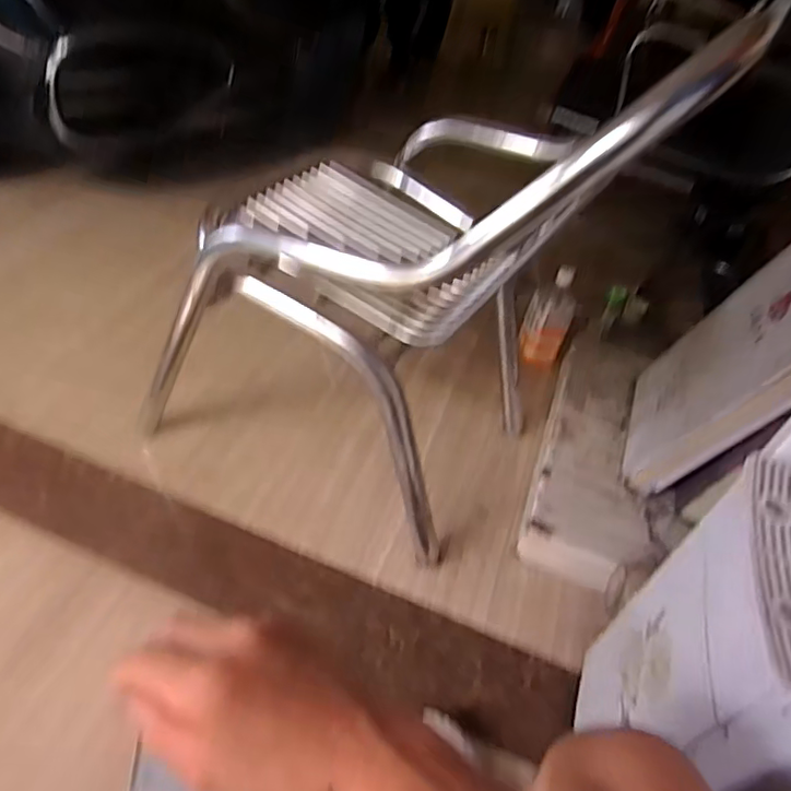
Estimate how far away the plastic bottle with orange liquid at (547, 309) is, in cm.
129.3
